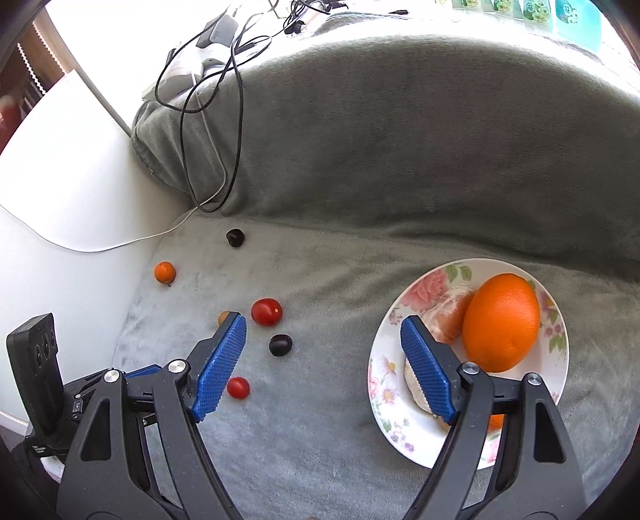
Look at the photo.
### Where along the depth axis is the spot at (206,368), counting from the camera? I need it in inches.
2.9 in

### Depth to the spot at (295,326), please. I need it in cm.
24.5 cm

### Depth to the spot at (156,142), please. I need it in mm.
289 mm

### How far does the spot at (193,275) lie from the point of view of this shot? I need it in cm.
33.3 cm

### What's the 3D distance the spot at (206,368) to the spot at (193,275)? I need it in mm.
302 mm

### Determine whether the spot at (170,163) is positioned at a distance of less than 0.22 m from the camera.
no

